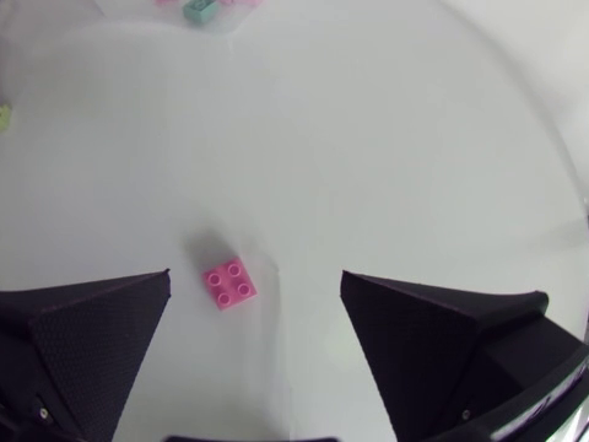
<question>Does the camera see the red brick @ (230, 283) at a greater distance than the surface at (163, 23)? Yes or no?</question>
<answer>No</answer>
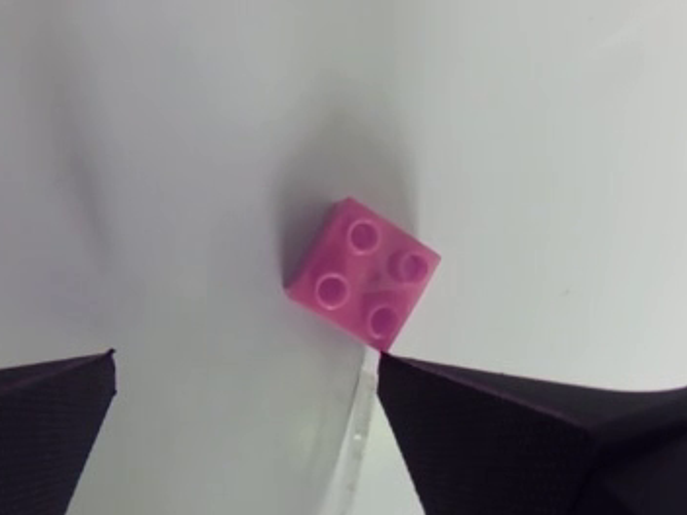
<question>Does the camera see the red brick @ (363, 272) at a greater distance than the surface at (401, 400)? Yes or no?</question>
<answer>Yes</answer>
